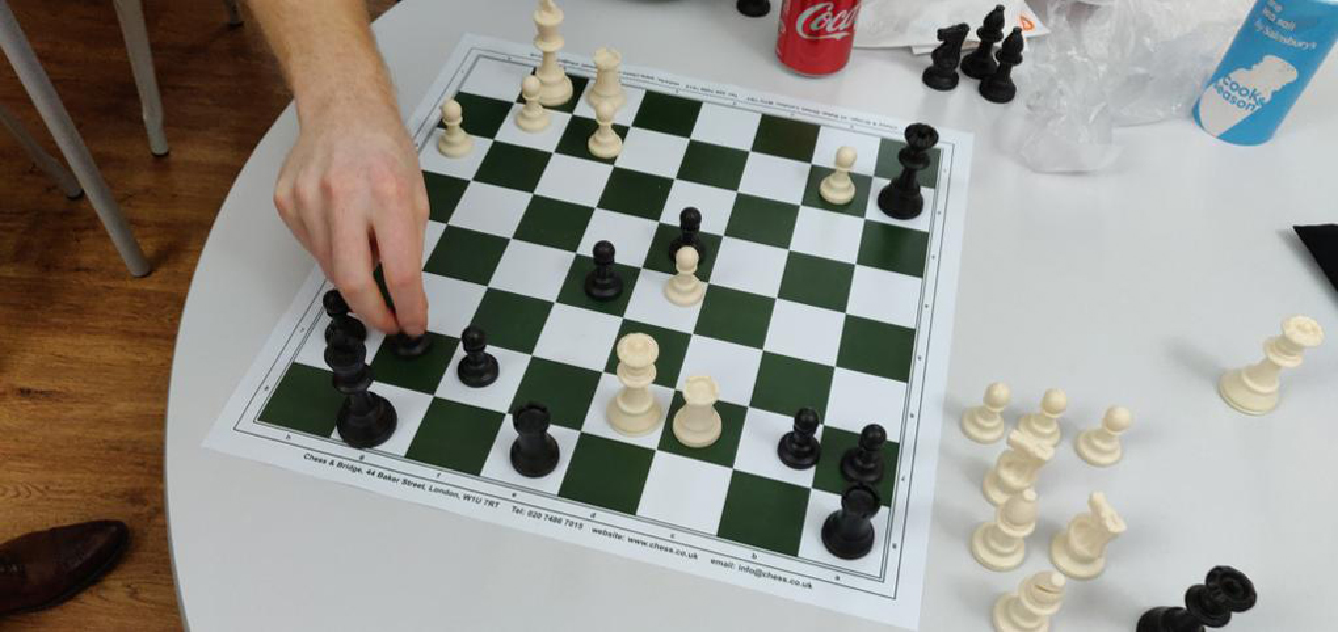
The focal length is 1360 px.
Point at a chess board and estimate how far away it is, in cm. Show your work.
Position in the image: (743, 332)
Edge pixels: (282, 321), (946, 342)
Apparent span = √((946 - 282)² + (342 - 321)²) = 664 px
True span ≈ 42.0 cm
Depth = focal length · true span / apparent span = 1360 · 42.0 / 664 = 86.0 cm
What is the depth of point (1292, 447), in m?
0.829
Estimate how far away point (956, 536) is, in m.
0.774
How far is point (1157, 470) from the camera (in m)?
0.810
